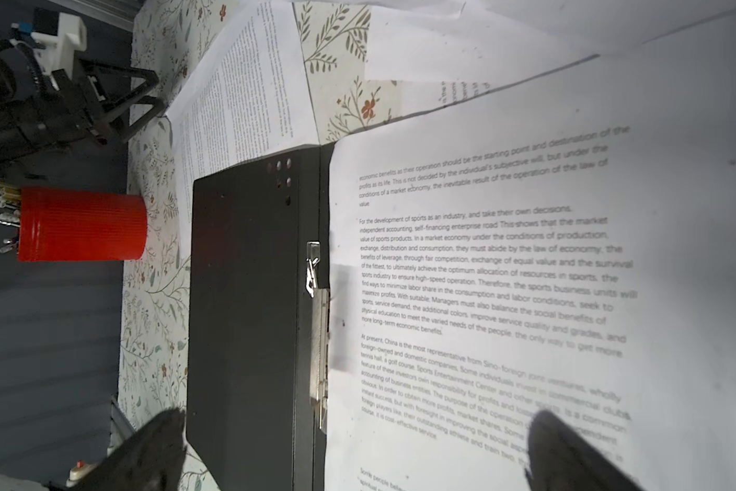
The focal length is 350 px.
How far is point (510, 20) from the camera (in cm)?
17.5
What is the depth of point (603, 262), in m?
0.147
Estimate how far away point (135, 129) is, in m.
0.505
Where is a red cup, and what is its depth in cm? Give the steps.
Position in the image: (82, 223)
Endpoints: (83, 191), (83, 261)
Apparent span = 261 - 191 = 70 px
Physical span ~ 10.1 cm
Depth = focal length * physical span / apparent span = 350 * 10.1 / 70 = 50.5 cm
